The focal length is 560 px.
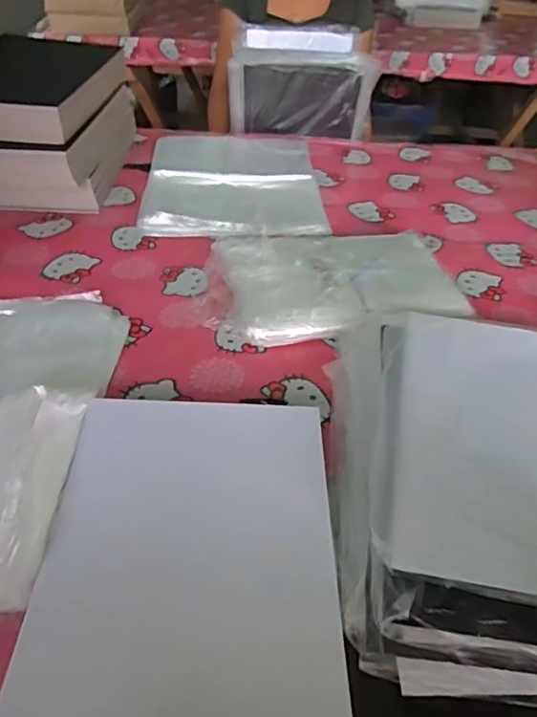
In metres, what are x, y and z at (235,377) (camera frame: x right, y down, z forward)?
(-0.041, 0.023, 0.706)

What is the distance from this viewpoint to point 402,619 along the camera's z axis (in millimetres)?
433

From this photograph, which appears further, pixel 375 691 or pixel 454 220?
pixel 454 220

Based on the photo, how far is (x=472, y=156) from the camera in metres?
1.330

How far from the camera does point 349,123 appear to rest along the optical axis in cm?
132.4

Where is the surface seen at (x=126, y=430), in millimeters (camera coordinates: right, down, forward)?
(-146, 74, 576)

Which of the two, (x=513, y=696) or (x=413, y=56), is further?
(x=413, y=56)

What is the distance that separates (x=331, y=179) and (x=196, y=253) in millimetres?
403

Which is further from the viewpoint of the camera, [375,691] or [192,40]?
[192,40]

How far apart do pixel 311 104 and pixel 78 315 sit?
0.856 meters

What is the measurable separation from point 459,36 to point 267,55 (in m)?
1.552

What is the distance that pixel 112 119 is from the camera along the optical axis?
3.653 feet

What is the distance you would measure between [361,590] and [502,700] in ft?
0.417

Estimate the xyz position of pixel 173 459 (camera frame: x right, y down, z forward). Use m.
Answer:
(-0.100, 0.106, 0.589)

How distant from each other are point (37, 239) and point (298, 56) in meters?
0.689

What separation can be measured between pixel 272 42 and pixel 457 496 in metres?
1.308

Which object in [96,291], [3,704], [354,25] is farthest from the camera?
[354,25]

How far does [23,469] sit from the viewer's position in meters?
0.537

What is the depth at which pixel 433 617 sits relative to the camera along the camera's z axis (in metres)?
0.451

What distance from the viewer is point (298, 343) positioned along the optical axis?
0.763 m

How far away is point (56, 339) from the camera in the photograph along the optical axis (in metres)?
0.721

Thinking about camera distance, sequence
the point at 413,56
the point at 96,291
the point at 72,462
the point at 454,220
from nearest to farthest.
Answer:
the point at 72,462 < the point at 96,291 < the point at 454,220 < the point at 413,56

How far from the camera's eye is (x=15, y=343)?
705mm
